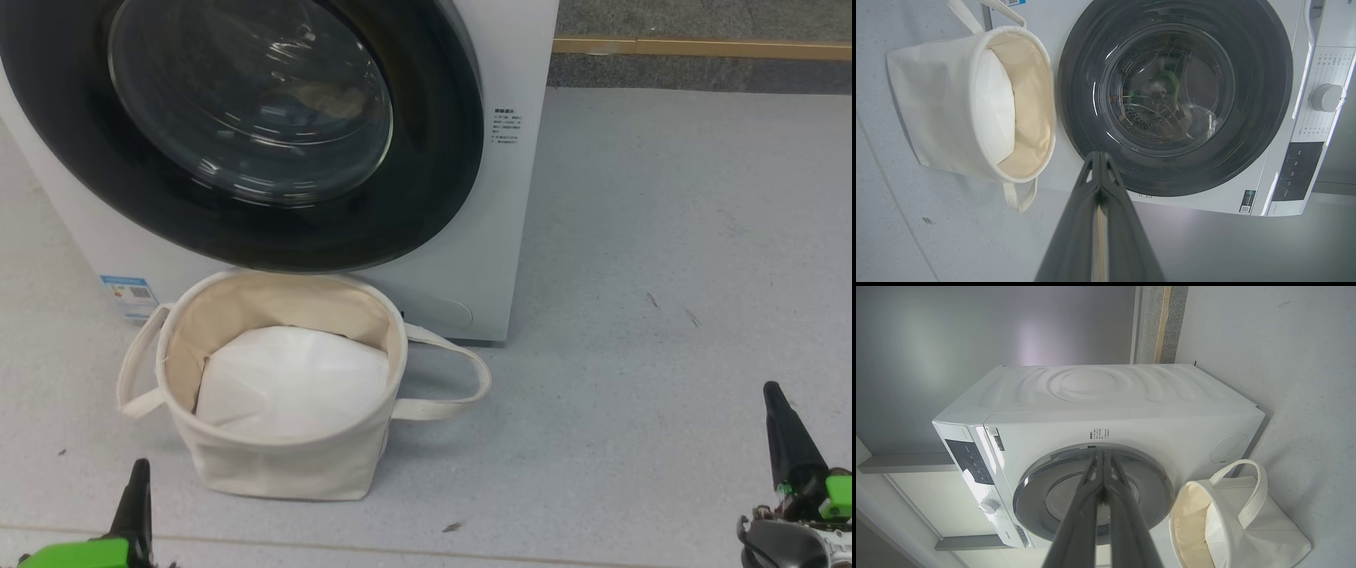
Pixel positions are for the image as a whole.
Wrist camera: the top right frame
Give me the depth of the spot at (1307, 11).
35 cm from the camera.
